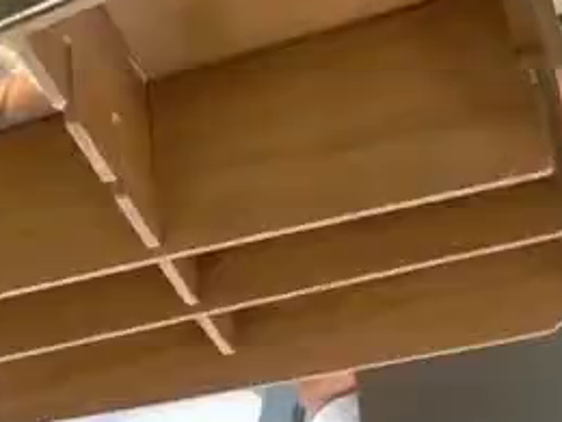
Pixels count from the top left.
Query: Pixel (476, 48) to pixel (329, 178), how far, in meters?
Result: Roughly 0.047 meters.
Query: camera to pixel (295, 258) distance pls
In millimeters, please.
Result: Roughly 257 millimeters.
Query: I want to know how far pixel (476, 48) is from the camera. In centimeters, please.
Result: Roughly 24.0 centimeters.
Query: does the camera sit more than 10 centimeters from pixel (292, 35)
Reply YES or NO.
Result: YES.
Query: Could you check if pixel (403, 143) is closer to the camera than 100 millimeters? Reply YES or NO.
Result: NO.
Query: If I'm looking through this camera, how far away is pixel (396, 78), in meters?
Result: Roughly 0.242 meters.
